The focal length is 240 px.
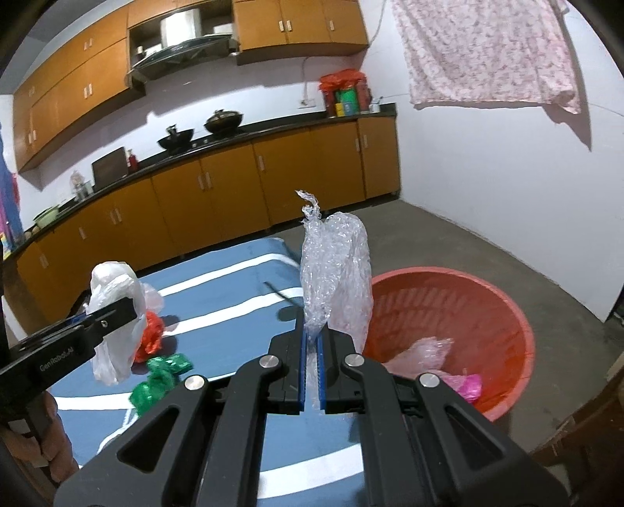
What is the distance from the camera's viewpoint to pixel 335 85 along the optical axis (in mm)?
1722

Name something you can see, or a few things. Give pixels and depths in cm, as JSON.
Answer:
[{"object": "green wrapper", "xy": [160, 374], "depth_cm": 21.8}]

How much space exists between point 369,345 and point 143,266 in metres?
1.83

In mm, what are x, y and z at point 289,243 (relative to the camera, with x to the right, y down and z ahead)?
(-150, -67, 1604)

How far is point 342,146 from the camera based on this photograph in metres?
1.65

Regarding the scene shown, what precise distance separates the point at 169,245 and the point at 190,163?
617 millimetres

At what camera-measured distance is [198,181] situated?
144.4 centimetres

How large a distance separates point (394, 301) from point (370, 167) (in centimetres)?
163.0

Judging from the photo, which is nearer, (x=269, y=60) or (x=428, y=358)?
(x=428, y=358)

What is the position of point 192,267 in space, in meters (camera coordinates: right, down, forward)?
(-0.275, 0.033, 0.503)

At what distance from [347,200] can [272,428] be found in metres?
1.80

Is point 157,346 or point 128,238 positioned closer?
point 157,346

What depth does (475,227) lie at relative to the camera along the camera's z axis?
1.28 meters

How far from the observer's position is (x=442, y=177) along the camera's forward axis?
1439mm

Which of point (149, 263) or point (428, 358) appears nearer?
point (428, 358)

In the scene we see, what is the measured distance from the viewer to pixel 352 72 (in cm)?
172.5

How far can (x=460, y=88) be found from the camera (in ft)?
3.14

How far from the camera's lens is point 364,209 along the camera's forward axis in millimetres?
1922
